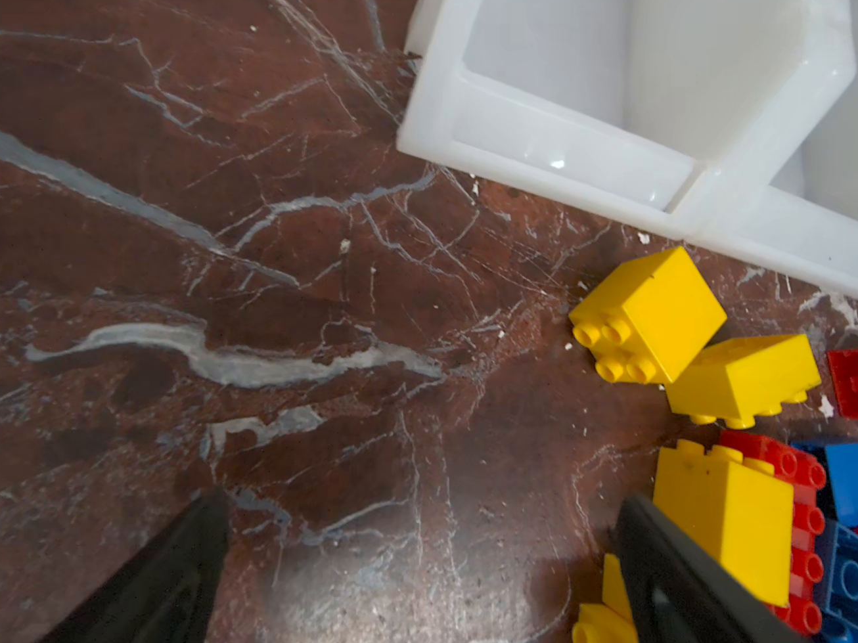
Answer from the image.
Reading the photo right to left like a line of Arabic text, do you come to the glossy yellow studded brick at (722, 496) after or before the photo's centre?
before
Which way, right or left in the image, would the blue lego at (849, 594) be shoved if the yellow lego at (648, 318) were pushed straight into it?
right
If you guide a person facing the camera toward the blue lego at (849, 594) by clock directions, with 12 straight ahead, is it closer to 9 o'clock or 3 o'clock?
9 o'clock
